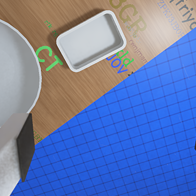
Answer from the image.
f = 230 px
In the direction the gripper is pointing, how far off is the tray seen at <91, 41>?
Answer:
about 10.4 inches
